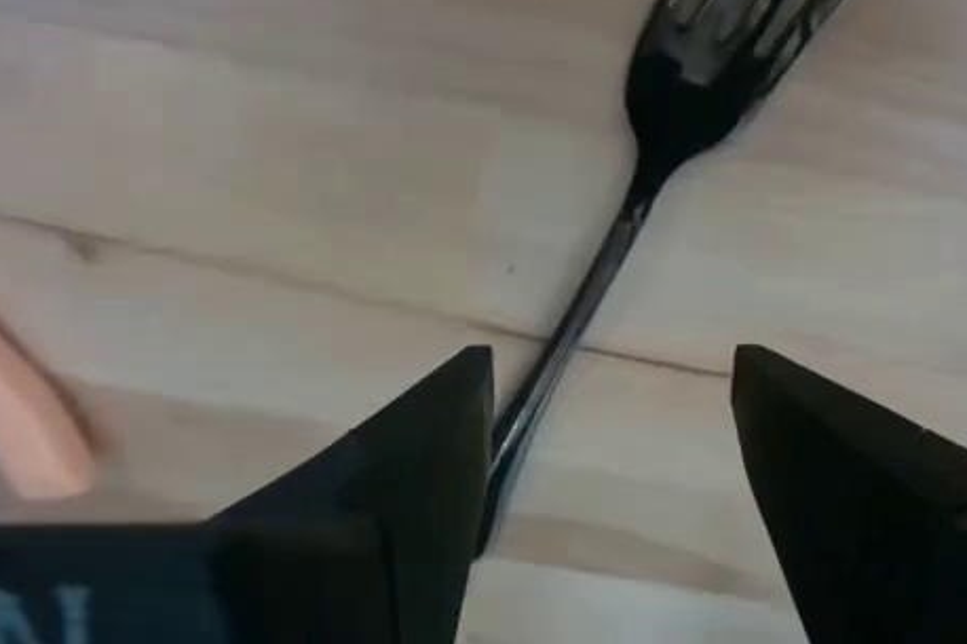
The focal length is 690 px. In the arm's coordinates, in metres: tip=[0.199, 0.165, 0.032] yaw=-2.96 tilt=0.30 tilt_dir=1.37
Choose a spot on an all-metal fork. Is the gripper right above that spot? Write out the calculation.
All-metal fork: pixel (674, 100)
Going straight down, the gripper lands at: (638, 229)
Error right in the picture ~ 0.005 m
Error up in the picture ~ 0.029 m
Picture right, in the arm's axes = (cos(yaw), sin(yaw)) = (cos(-2.96), sin(-2.96)) = (-0.984, -0.181)
Picture up, in the arm's axes = (-sin(yaw), cos(yaw)) = (0.181, -0.984)
Move = error right * picture right + error up * picture up = 0.005 * (-0.984, -0.181) + 0.029 * (0.181, -0.984) = (0.000, -0.029) m
Target = tip + move = (0.199, 0.165) + (0.000, -0.029) = (0.199, 0.136) m
Distance to move = sqrt(0.000**2 + (-0.029)**2) = 0.029 m
Lined up (within 0.02 m)? 0.029 >= 0.02, so no
